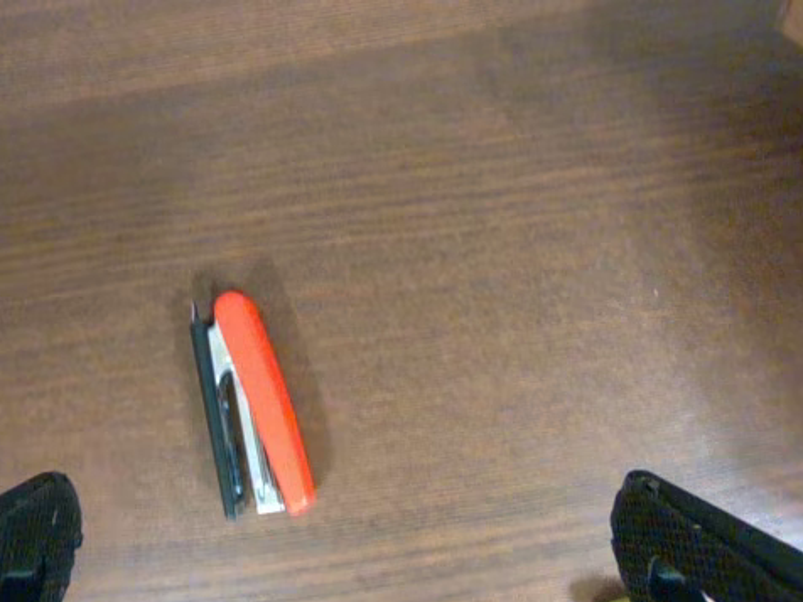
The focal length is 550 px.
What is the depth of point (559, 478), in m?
0.251
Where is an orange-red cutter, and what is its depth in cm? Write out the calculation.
Pixel: (243, 388)
Endpoints: (229, 291), (271, 512)
Apparent span = √((271 - 229)² + (512 - 291)²) = 225 px
Physical span ≈ 10.2 cm
Depth = focal length × physical span / apparent span = 550 × 10.2 / 225 = 24.9 cm
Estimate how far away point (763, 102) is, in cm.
26.3
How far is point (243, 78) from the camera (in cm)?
29.2
